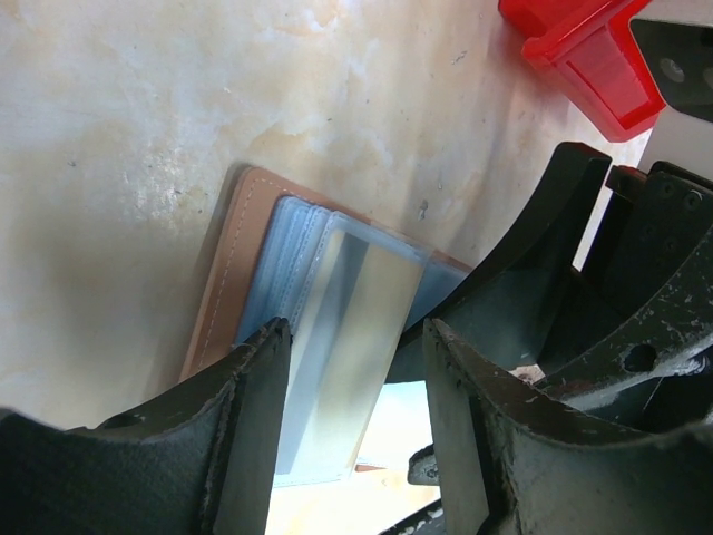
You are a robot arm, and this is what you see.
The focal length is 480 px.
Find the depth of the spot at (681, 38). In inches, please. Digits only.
5
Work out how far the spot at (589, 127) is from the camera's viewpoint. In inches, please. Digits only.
12
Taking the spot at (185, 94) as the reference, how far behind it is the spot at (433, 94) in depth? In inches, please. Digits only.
3
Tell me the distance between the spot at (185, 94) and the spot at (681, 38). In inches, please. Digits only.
6
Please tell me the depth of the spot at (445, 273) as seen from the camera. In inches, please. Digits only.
8
